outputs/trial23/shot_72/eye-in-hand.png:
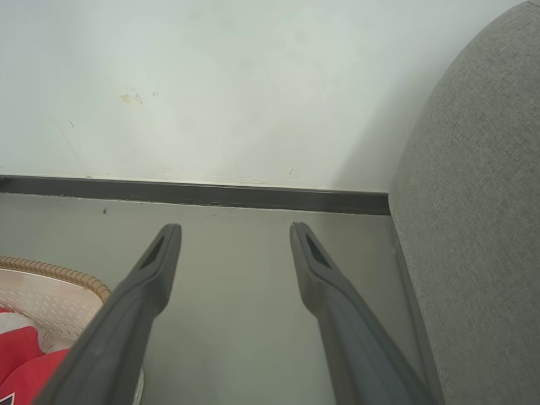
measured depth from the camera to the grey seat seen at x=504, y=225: 0.166 m
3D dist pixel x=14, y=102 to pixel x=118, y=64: 0.221 m
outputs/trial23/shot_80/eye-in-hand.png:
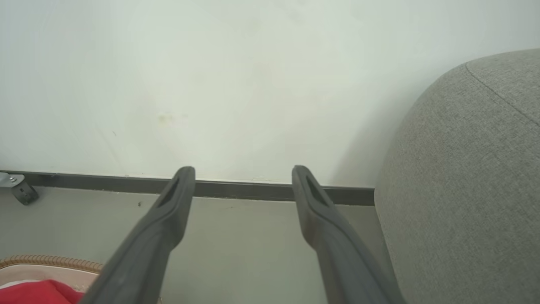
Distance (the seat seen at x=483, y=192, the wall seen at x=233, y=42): 0.326 m
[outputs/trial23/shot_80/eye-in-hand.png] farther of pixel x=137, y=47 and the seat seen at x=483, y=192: pixel x=137, y=47
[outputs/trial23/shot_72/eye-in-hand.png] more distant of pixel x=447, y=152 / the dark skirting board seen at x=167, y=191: the dark skirting board seen at x=167, y=191
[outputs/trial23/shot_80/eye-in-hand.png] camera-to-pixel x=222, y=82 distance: 0.387 m
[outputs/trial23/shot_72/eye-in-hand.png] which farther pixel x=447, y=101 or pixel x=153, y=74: pixel x=153, y=74
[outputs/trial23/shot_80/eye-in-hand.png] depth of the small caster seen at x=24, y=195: 0.533 m
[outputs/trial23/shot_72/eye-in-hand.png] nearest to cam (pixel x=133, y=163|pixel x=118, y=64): pixel x=118, y=64
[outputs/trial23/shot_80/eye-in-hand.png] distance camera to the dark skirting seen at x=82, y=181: 0.570 m
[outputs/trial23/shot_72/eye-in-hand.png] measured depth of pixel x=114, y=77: 0.372 m
